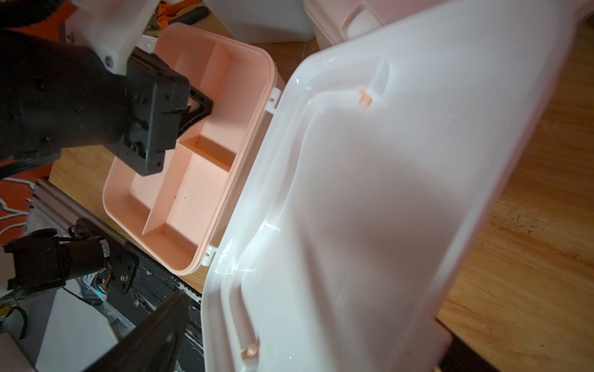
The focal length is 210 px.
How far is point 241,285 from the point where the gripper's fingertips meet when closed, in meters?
0.133

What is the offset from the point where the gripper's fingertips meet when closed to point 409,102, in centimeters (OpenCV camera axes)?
(5.4, -8.5, 0.0)

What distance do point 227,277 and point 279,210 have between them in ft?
0.295

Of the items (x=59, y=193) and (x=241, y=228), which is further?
(x=59, y=193)

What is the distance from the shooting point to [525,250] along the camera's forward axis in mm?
221

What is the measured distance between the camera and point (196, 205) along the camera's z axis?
26.3cm

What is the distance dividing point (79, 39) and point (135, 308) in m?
0.440

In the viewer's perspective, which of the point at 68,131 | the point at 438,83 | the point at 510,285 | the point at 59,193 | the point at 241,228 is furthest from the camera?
the point at 59,193

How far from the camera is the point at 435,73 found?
0.276 ft

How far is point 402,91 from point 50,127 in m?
0.193

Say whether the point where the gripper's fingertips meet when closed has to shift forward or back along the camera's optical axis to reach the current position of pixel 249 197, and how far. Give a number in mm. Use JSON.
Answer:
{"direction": "forward", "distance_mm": 101}

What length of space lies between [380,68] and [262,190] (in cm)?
12.8

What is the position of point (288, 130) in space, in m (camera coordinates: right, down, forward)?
(-0.002, -0.041, 0.178)

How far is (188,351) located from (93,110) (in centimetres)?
38.3

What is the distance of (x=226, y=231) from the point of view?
0.672 feet

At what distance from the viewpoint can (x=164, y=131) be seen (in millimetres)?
151

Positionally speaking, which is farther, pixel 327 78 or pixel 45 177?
pixel 45 177

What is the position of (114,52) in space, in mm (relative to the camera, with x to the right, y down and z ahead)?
(-105, -72, 124)

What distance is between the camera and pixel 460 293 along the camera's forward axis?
9.33 inches

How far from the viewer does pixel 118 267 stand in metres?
0.406

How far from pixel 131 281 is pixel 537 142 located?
0.635m

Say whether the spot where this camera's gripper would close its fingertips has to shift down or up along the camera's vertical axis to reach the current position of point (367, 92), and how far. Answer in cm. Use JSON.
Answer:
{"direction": "up", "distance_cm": 10.0}

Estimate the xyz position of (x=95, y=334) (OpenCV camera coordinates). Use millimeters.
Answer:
(-405, 294, 430)

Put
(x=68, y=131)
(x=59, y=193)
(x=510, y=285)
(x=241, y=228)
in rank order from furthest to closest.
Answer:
(x=59, y=193) → (x=510, y=285) → (x=241, y=228) → (x=68, y=131)

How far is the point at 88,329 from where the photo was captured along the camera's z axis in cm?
43.9

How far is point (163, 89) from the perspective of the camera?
136 mm

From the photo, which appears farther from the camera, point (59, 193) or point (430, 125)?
point (59, 193)
